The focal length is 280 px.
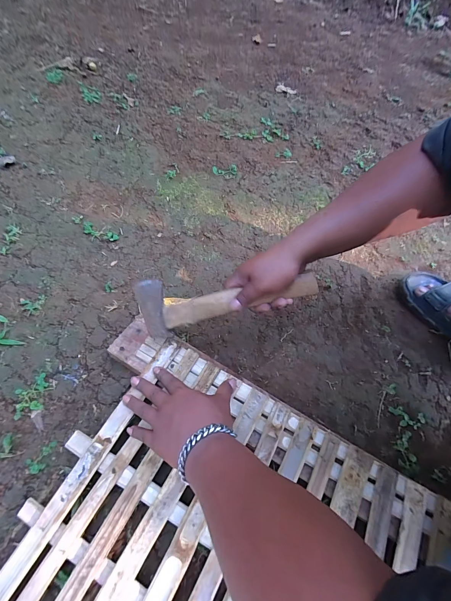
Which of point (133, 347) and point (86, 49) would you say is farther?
point (86, 49)

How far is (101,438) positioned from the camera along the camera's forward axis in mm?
394

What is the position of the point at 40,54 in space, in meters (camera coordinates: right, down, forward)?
(-0.734, -0.974, 1.099)

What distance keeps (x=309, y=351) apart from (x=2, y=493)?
1.765 ft

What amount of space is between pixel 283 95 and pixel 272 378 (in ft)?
3.443

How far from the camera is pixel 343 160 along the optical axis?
0.821m

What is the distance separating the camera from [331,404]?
49.6cm

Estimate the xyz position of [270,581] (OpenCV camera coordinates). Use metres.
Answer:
(0.025, 0.155, 0.153)

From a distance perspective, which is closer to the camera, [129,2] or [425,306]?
[425,306]

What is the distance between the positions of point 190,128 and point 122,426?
86.9 cm

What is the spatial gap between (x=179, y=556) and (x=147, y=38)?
1.834 m

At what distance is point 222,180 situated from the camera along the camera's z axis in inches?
29.22

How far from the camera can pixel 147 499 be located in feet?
1.229

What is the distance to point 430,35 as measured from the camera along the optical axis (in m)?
1.467

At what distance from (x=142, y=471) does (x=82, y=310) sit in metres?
0.315

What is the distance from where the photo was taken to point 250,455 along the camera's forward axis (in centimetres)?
26.9

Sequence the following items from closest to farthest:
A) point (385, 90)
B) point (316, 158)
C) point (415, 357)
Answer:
point (415, 357) → point (316, 158) → point (385, 90)

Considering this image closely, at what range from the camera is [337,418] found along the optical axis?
1.594 feet

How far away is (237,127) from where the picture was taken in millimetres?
896

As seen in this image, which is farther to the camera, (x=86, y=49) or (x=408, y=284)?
(x=86, y=49)

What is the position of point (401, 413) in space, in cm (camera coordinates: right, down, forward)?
(31.7, 20.3, 49.9)

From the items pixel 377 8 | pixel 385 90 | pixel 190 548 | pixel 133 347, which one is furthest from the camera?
pixel 377 8

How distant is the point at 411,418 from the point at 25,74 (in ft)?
5.146
